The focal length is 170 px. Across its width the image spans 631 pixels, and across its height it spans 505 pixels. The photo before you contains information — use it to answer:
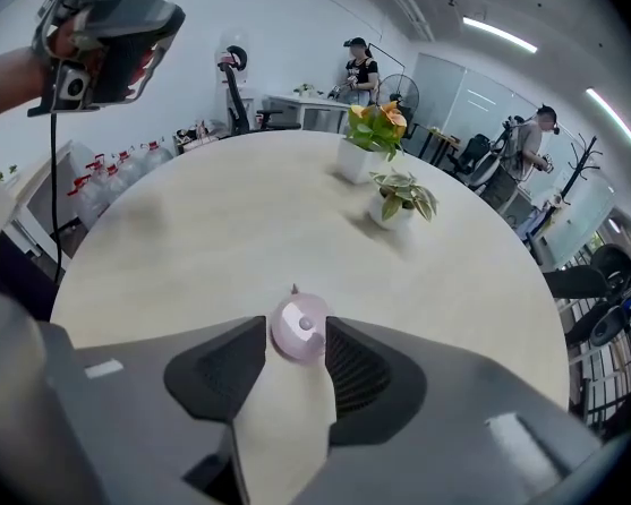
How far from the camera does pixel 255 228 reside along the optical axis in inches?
7.47

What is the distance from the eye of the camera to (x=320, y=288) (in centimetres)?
16.1

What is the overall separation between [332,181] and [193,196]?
0.232 m

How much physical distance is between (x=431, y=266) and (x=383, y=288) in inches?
3.55

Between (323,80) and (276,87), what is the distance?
792 mm

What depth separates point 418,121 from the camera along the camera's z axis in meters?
2.968

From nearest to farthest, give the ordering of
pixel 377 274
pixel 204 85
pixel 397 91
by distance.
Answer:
pixel 377 274 < pixel 204 85 < pixel 397 91

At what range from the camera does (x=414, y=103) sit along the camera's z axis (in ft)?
8.974

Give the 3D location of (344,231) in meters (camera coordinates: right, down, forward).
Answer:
(0.038, -0.026, 0.215)

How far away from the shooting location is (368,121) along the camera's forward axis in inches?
8.50

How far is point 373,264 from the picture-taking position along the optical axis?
0.191 m

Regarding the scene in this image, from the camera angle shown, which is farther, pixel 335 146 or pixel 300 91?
pixel 300 91

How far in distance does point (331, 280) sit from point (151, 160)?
1.617m

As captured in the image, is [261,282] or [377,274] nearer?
[261,282]

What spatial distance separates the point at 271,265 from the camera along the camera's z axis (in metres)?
0.164

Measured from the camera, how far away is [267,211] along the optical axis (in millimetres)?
211

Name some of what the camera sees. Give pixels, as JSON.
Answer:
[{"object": "tape measure", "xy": [298, 318]}]

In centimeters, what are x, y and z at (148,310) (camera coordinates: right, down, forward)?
(-14.1, 5.5, 10.6)
